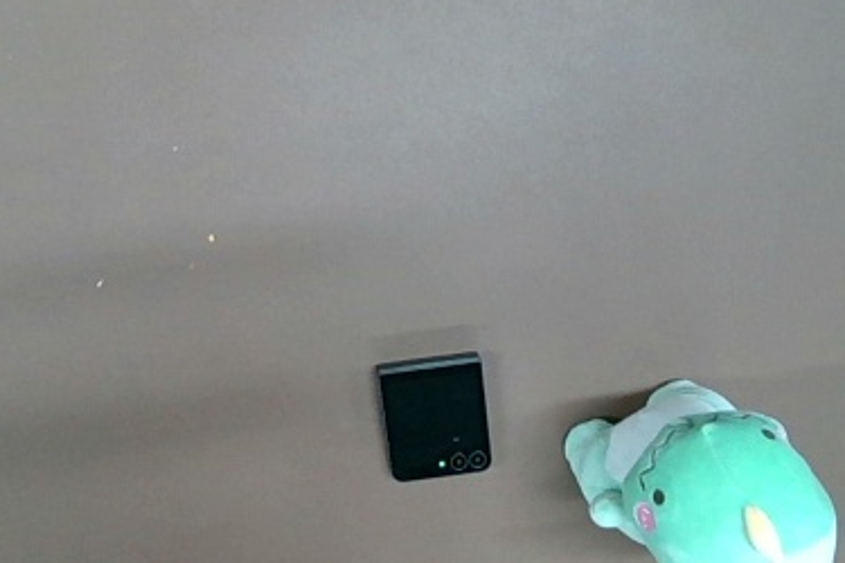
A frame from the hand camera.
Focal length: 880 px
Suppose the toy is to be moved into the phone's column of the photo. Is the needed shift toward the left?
yes

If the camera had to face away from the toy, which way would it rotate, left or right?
left

